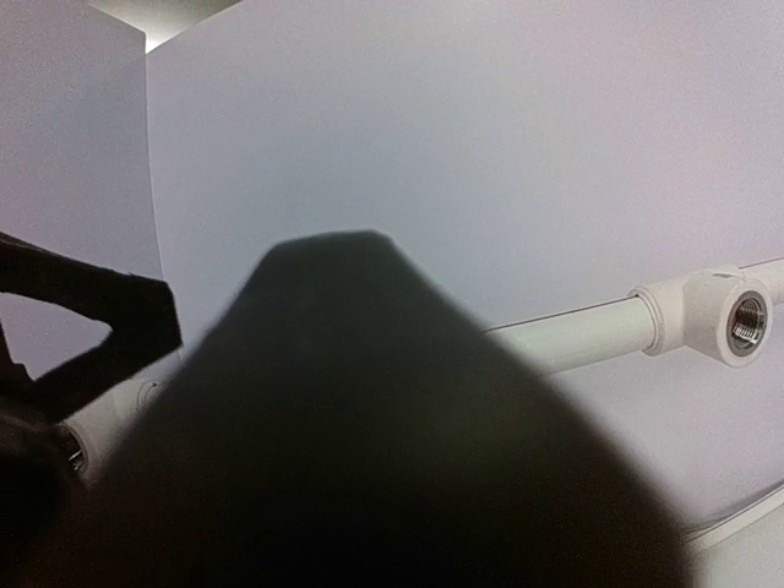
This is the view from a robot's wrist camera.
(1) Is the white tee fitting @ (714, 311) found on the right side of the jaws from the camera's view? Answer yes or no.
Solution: yes
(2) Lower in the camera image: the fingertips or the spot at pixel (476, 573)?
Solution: the spot at pixel (476, 573)
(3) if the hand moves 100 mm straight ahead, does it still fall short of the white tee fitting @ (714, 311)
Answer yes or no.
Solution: no
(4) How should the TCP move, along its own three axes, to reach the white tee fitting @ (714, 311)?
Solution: right 135 mm, up 22 mm, forward 55 mm
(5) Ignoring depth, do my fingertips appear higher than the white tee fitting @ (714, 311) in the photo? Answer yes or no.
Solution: no
